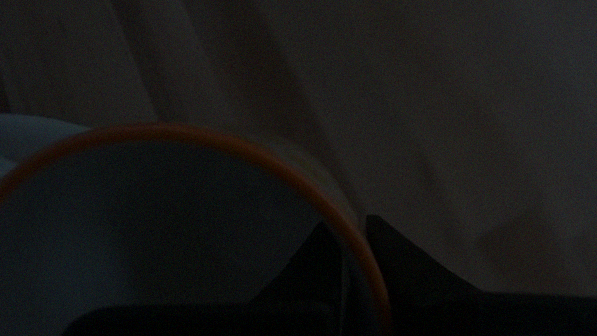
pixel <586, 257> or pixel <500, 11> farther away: pixel <500, 11>
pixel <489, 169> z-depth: 18.0cm
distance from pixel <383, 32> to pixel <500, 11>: 6.7cm
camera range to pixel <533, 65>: 18.5cm
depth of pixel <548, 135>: 17.7cm
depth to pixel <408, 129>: 19.1cm
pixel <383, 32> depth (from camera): 20.3cm
